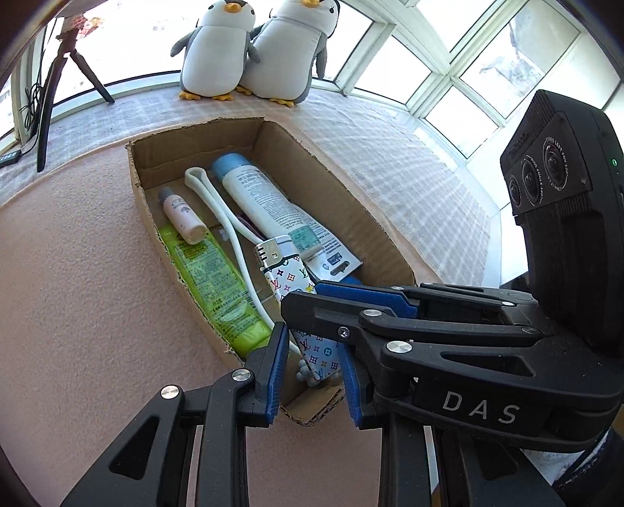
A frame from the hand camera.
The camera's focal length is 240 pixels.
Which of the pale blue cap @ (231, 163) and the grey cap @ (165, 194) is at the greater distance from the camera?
the pale blue cap
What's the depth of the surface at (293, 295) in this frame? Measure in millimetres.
110 mm
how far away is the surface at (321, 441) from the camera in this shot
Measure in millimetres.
162 mm
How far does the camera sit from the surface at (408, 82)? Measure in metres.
0.899 m
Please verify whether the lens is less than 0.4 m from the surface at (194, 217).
yes
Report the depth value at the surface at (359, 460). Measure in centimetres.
16.2 cm
